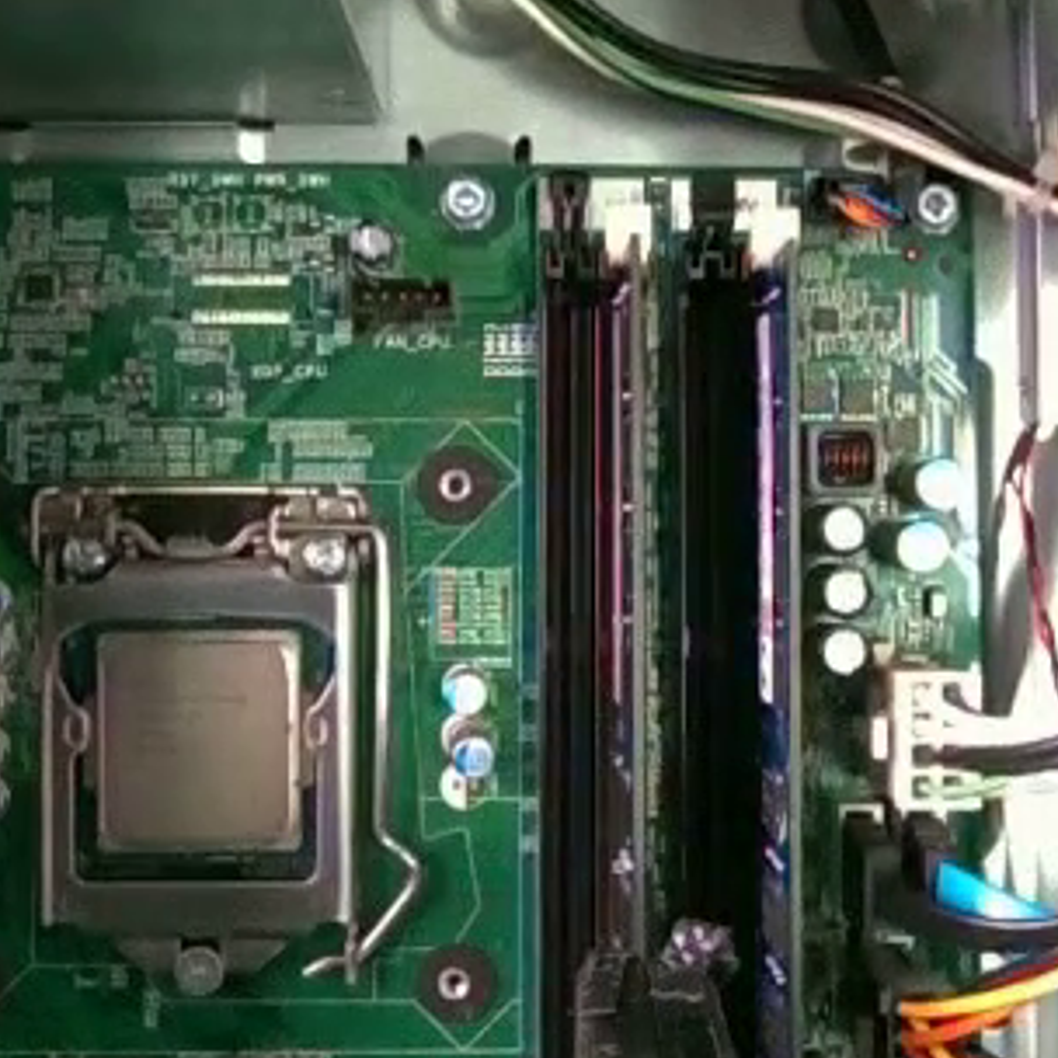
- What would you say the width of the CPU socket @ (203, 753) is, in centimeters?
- Looks like 4.5 cm.
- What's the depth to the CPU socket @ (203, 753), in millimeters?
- Close to 202 mm.
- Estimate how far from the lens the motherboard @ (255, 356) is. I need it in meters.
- Its depth is about 0.211 m.
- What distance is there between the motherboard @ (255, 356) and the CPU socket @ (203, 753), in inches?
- Just about 2.4 in.
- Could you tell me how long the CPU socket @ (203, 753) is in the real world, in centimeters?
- 7.4 cm, roughly.
